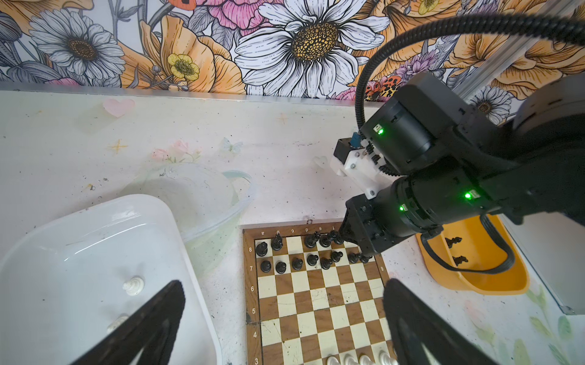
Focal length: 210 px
Give the horizontal offset in the image from the fingertips to the white tray at <79, 227>. No need to be exact.
10 inches left.
How far is it, along the gripper's heading, from the fingertips to the white tray at <79, 227>? No need to be exact.
6 inches.
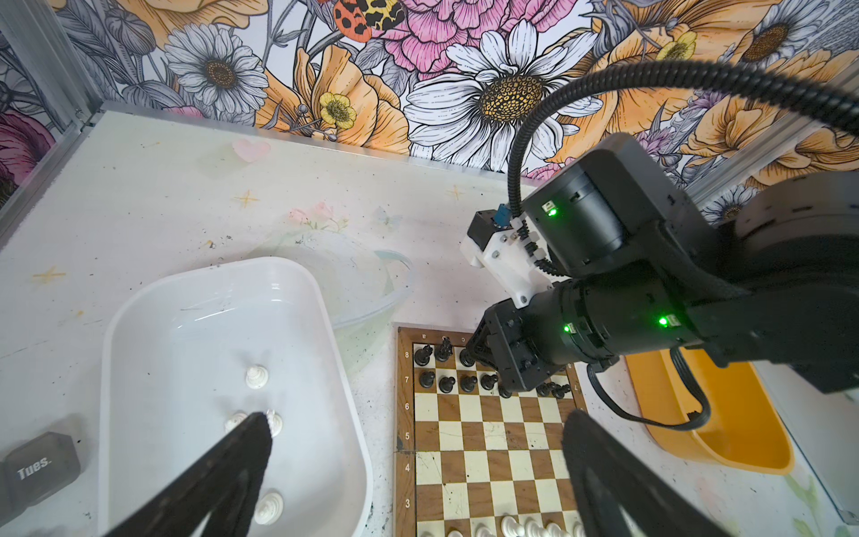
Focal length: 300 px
Give the horizontal offset in the image from the fingertips to the white tray at <186, 326>. No need to be exact.
9 inches left.
How far is it, along the gripper's heading, from the fingertips to the white tray at <186, 326>? No need to be exact.
7 inches.
